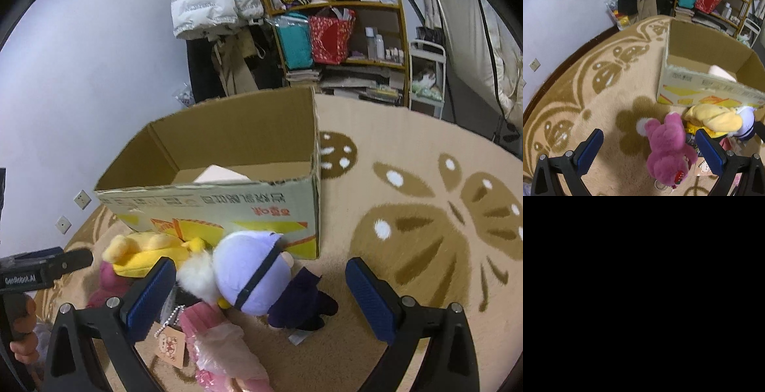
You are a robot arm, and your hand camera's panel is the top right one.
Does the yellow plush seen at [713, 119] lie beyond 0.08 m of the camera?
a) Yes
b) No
a

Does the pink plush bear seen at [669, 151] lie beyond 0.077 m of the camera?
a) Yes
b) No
a

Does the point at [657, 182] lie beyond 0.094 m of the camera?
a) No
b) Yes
b

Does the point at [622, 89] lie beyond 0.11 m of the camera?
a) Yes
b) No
a

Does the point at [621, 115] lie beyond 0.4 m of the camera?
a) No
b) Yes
a

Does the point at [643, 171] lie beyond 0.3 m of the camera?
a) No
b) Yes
a

